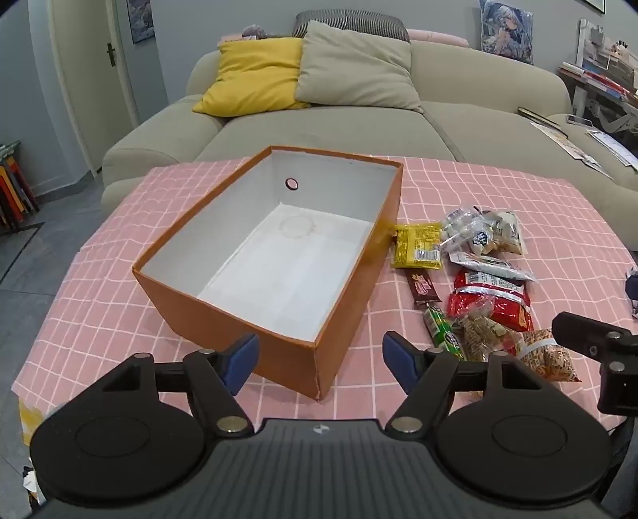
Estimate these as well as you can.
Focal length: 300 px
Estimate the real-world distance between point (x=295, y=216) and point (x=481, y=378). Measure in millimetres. 423 mm.
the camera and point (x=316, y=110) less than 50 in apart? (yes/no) Yes.
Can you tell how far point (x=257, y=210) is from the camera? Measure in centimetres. 44.9 cm.
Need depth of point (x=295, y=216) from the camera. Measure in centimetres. 47.7 cm.
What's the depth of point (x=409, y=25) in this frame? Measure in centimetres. 101.1 cm.
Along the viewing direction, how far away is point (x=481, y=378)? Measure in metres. 0.083 m.
